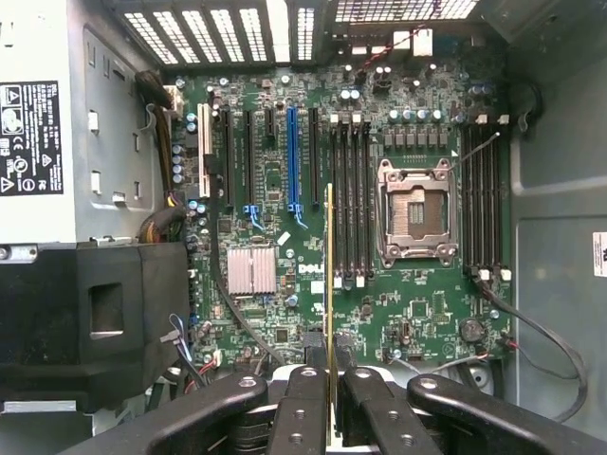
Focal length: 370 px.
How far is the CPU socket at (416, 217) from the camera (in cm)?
35.3
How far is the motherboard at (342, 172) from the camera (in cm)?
35.8
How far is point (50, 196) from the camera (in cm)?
21.3
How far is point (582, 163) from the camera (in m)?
0.272
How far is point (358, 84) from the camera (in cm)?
35.9
